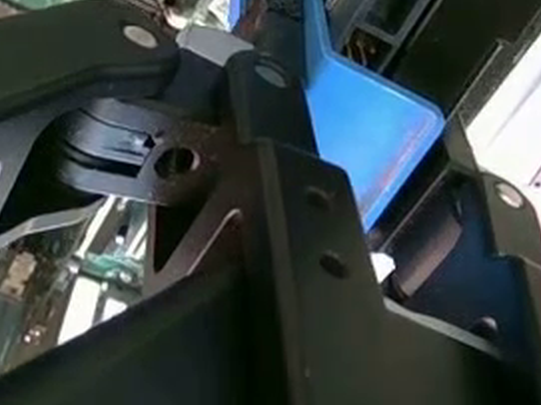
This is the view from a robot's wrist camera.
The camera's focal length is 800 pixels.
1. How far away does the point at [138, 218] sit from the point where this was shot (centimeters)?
It's roughly 47.6 cm from the lens.
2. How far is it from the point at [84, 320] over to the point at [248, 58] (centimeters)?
My estimate is 39.6 cm.
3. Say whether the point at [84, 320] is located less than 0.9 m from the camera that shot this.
Yep
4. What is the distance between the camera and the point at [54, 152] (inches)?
I'd estimate 4.1 in.
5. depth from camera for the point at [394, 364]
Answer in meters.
It's 0.074 m away.
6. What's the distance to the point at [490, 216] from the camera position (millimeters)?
I'd say 115 mm.
